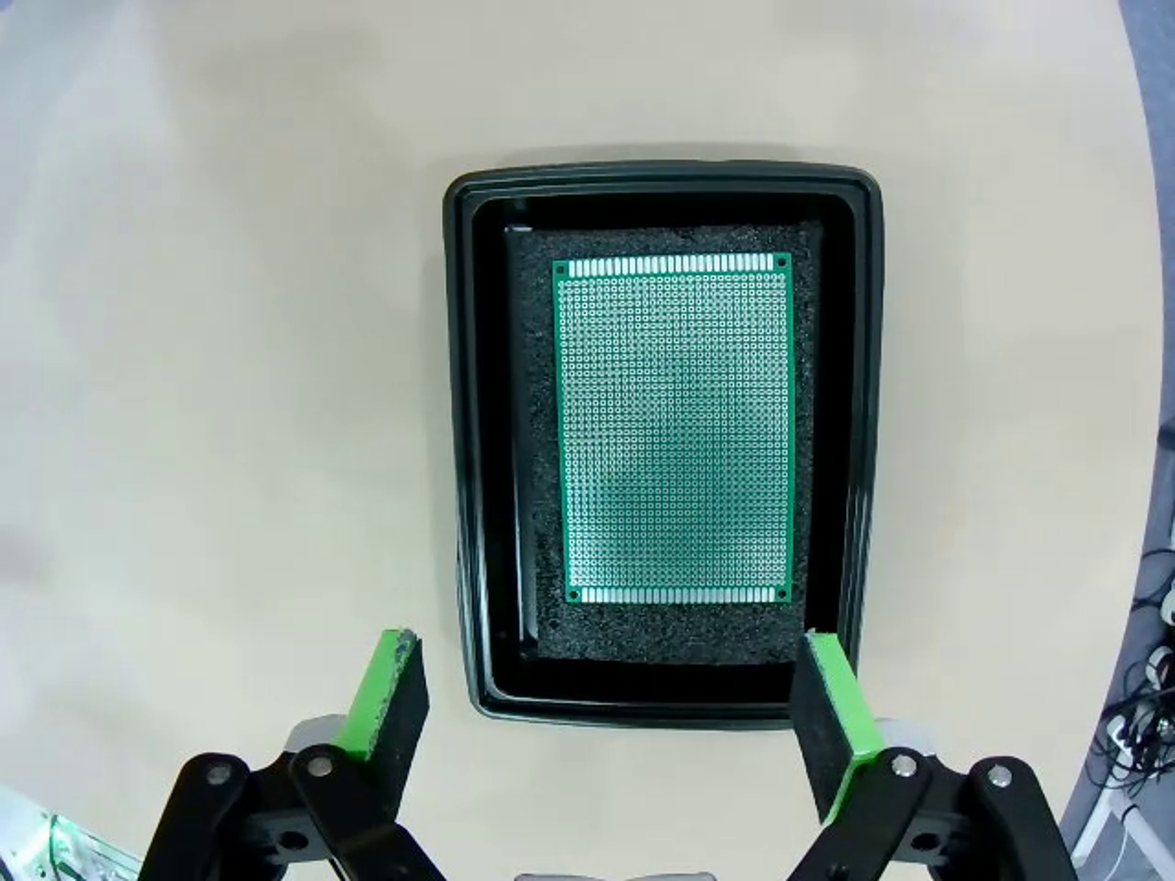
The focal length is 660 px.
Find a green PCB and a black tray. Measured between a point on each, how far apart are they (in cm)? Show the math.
Green PCB: at (674, 366), depth ≈ 21.4 cm
Black tray: at (516, 683), depth ≈ 23.4 cm
Offset across the image ≈ 12.6 cm
Depth offset = 23.4 − 21.4 = 2.0 cm
Distance = √(offset across the image² + depth offset²) = √(12.6² + 2.0²) = 12.8 cm
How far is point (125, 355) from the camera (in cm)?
26.0
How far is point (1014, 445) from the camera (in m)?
0.216
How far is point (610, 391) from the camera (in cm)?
21.8
